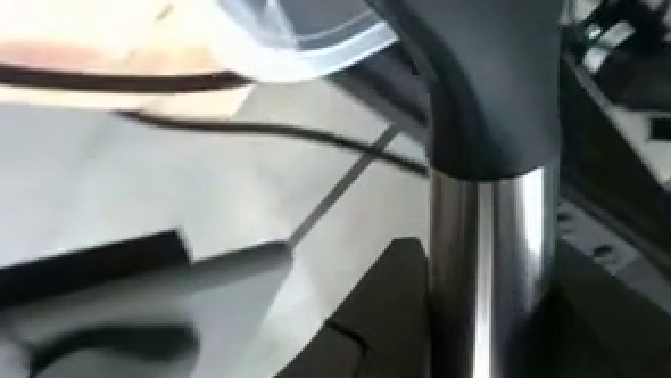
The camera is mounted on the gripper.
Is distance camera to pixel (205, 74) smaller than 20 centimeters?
no
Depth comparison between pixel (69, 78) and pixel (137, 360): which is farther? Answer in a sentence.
Pixel (137, 360) is more distant.
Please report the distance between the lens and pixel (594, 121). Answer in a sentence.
It's 28.2 centimeters away.
